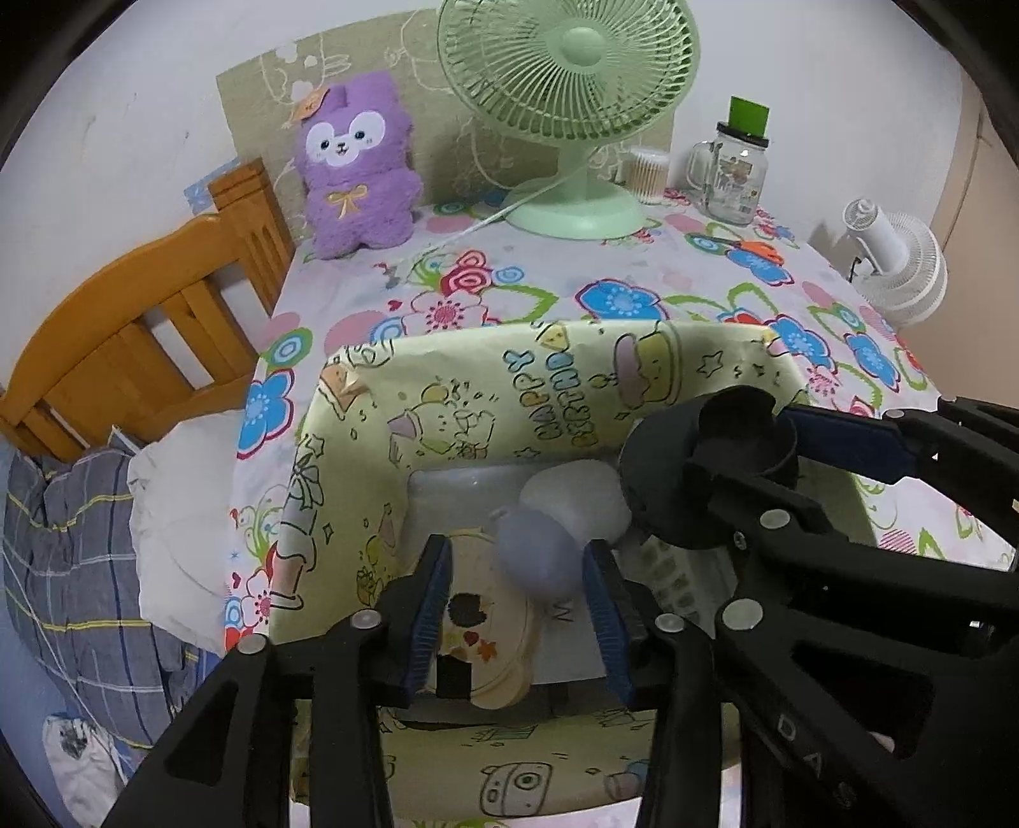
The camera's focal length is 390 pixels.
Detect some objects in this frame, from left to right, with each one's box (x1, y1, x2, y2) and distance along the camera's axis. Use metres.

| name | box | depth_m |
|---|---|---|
| purple plush toy | [295, 71, 422, 259] | 0.290 |
| beige wooden board | [438, 531, 539, 709] | 0.142 |
| white ball | [519, 459, 632, 545] | 0.149 |
| cotton swab container | [624, 146, 669, 204] | 0.392 |
| glass mason jar | [687, 122, 769, 226] | 0.349 |

